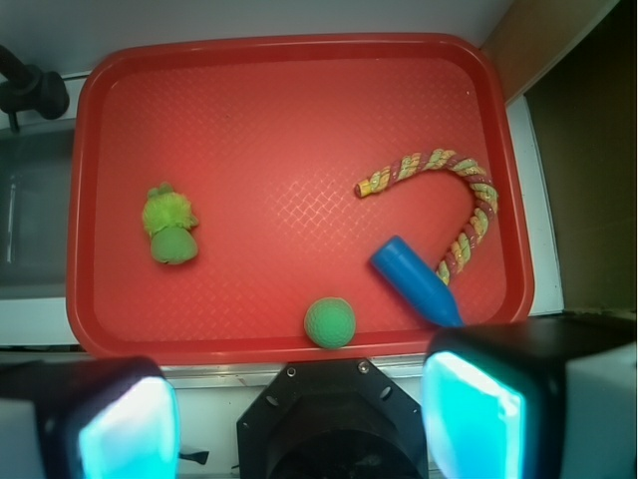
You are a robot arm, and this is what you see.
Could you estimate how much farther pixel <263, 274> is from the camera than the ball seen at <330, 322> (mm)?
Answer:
Along the optical axis, pixel <263, 274> is offset behind the ball seen at <330, 322> by 41 mm.
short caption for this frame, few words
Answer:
Rope, ball and other items on a red tray
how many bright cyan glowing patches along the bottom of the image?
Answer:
There are two bright cyan glowing patches.
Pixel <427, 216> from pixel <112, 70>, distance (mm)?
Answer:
Measured in 3D, the distance from pixel <427, 216> to pixel <112, 70> is 336 mm.
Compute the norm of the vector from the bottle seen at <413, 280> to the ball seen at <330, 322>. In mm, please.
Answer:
The distance of the bottle seen at <413, 280> from the ball seen at <330, 322> is about 74 mm.
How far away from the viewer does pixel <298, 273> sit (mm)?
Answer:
The estimated depth of pixel <298, 273> from the camera is 294 mm.
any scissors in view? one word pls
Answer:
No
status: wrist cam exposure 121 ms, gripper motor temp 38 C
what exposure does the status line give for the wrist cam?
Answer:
The wrist cam exposure is 121 ms.
